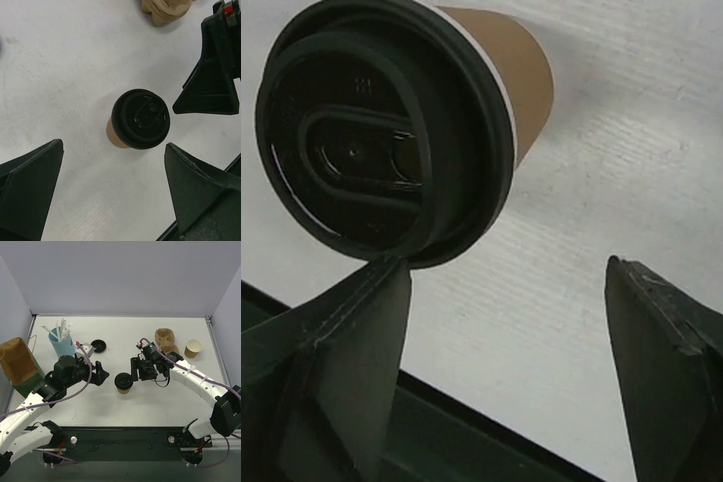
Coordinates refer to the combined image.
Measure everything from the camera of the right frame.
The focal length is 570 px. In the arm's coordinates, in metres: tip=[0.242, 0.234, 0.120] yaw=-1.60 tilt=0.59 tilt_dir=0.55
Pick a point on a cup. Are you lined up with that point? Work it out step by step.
Cup: at (396, 136)
Where the gripper would land: (592, 119)
Error right in the image ≈ -0.035 m
Error up in the image ≈ 0.021 m, after correcting for the viewing angle (in raw pixels, the point is below the landing spot)
Image right, in the arm's axes = (cos(yaw), sin(yaw)) = (cos(-1.60), sin(-1.60)) = (-0.029, -1.000)
Image up, in the arm's axes = (-sin(yaw), cos(yaw)) = (1.000, -0.029)
Move = error right × image right + error up × image up = -0.035 × (-0.029, -1.000) + 0.021 × (1.000, -0.029) = (0.022, 0.034) m
Target = tip + move = (0.242, 0.234) + (0.022, 0.034) = (0.264, 0.268) m
Distance to move = √(0.022² + 0.034²) = 0.040 m
Lined up (within 0.02 m)? 0.040 ≥ 0.02, so no
